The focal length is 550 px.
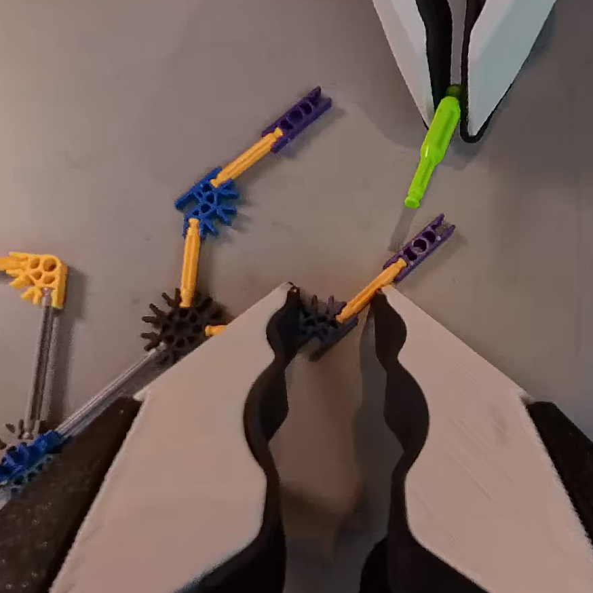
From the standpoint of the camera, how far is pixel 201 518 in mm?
73

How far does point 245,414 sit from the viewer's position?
92 millimetres

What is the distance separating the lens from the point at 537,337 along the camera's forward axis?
148mm

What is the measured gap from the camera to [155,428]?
90mm

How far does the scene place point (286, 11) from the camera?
178 millimetres

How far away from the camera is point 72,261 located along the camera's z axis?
0.16 m
